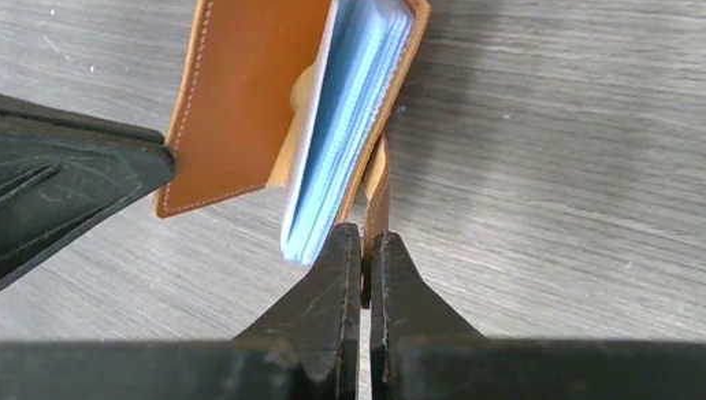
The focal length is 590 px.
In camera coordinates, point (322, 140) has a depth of 18.9 cm.
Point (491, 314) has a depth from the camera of 22.9 cm.
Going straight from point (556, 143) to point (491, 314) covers 7.1 cm.
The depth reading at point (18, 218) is 19.6 cm.
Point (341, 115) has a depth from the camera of 18.3 cm.
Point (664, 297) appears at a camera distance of 19.0 cm.
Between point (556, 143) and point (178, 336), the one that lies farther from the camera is point (178, 336).
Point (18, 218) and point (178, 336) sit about 17.2 cm from each other.
